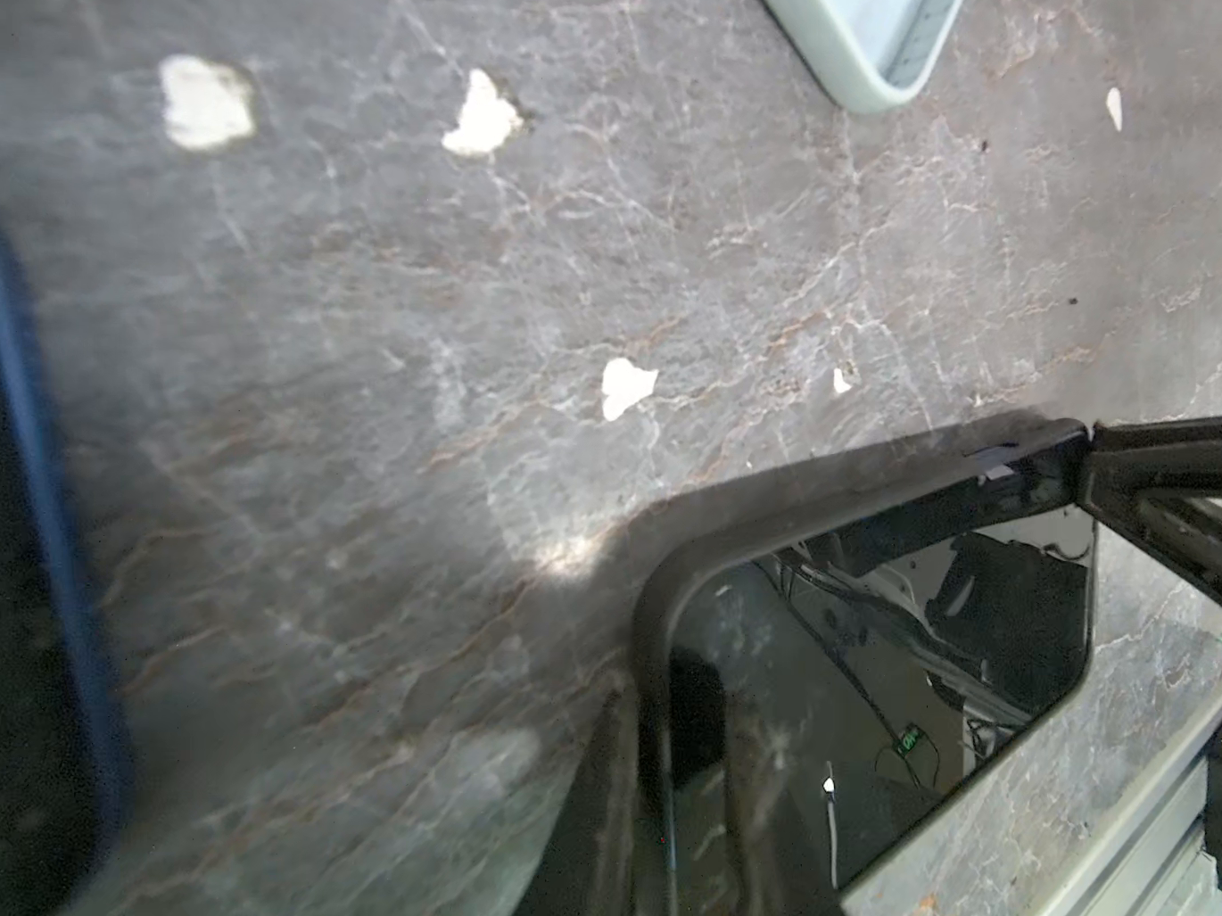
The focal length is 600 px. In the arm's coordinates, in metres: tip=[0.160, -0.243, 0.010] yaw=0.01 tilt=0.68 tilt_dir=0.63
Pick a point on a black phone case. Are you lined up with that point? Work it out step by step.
Black phone case: pixel (860, 651)
Going straight down, the gripper lands at: (678, 721)
Gap right in the image ≈ 0.040 m
Gap up in the image ≈ 0.000 m
Image right, in the arm's axes = (cos(yaw), sin(yaw)) = (cos(0.01), sin(0.01)) = (1.000, 0.010)
Image up, in the arm's axes = (-sin(yaw), cos(yaw)) = (-0.010, 1.000)
Move = gap right · image right + gap up · image up = 0.040 · (1.000, 0.010) + 0.000 · (-0.010, 1.000) = (0.040, 0.000) m
Goal = tip + move = (0.160, -0.243) + (0.040, 0.000) = (0.200, -0.243) m
Length of the move = √(0.040² + 0.000²) = 0.040 m
Lined up (within 0.02 m)? 0.040 ≥ 0.02, so no
